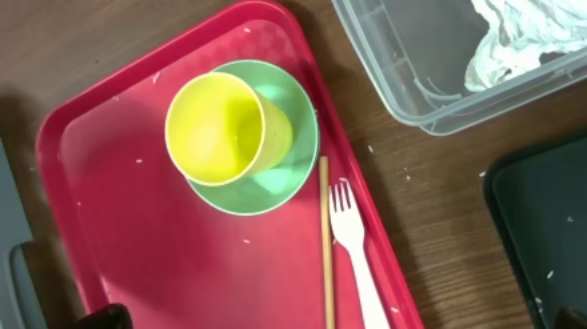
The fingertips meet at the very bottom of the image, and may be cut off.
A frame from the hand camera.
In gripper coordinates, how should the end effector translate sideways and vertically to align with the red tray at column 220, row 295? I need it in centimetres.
11.0 centimetres left and 19.6 centimetres down
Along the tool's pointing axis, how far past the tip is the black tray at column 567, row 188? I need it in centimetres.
approximately 21.5 centimetres
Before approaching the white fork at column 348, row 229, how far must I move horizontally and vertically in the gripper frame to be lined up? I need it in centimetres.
0.6 centimetres right and 12.1 centimetres down
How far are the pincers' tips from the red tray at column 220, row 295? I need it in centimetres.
approximately 32.6 centimetres
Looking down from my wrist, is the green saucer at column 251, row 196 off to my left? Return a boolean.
true
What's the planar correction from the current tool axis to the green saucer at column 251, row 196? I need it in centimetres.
7.1 centimetres left and 9.0 centimetres down
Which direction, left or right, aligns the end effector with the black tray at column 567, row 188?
right
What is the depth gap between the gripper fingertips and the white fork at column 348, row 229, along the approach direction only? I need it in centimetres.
approximately 22.8 centimetres
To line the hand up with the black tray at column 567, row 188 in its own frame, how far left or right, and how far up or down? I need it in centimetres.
16.8 centimetres right and 7.6 centimetres down
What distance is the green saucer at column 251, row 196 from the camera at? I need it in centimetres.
approximately 33.9 centimetres
